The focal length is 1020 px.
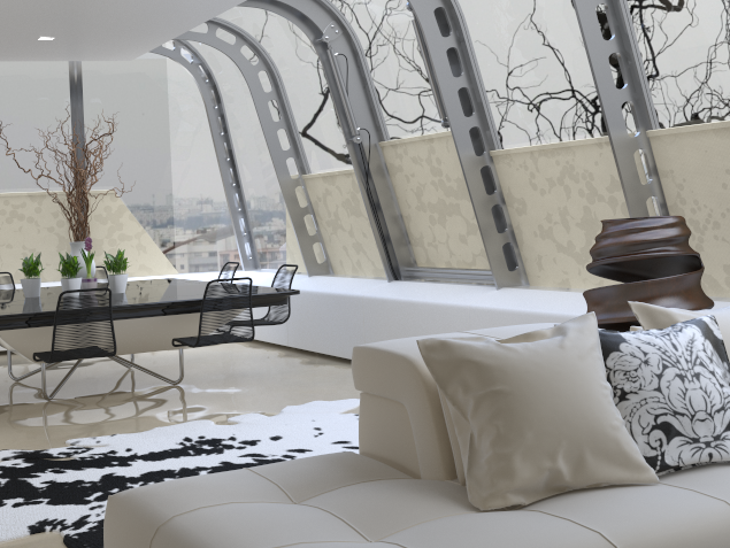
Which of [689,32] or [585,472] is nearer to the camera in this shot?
[585,472]

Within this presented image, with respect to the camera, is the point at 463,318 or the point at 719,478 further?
the point at 463,318

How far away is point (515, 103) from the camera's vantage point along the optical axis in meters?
7.04

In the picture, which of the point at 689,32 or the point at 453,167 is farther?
the point at 453,167

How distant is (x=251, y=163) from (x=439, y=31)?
4378 millimetres

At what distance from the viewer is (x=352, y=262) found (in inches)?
386

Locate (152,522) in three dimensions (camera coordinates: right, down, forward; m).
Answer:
(-0.61, 0.71, 2.96)

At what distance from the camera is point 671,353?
3257mm

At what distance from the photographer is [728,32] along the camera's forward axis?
5.37 metres

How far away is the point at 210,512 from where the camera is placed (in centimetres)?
291

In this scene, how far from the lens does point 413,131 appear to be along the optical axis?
27.0 feet

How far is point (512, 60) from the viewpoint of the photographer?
272 inches

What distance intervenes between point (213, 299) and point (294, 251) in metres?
3.79

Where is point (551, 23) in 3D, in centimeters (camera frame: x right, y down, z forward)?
(119, -160, 646)

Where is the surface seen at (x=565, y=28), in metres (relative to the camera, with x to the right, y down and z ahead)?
(1.26, -1.55, 6.37)

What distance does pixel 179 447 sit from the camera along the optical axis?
5.96 meters

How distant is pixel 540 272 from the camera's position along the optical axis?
24.2 ft

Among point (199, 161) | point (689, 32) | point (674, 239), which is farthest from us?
point (199, 161)

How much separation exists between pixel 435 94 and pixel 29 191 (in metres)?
5.60

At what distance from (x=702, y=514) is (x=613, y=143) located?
352cm

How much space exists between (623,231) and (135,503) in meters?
2.91

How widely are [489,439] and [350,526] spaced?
473mm

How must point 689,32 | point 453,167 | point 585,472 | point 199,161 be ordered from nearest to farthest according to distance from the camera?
point 585,472 → point 689,32 → point 453,167 → point 199,161
